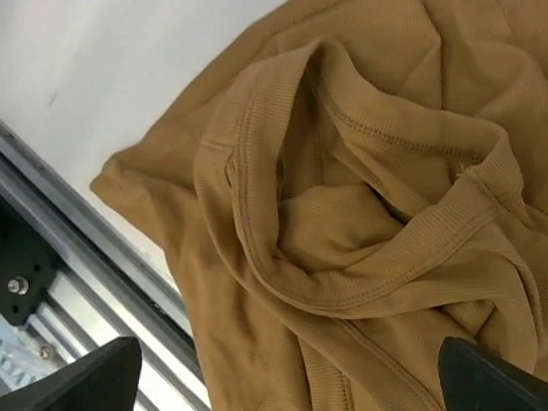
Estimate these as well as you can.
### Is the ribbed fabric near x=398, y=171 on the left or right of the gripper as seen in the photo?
right

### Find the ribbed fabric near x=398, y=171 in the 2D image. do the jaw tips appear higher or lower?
lower

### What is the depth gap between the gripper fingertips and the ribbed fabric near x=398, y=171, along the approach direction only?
around 0.131 meters

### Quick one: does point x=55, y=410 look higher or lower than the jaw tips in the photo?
lower

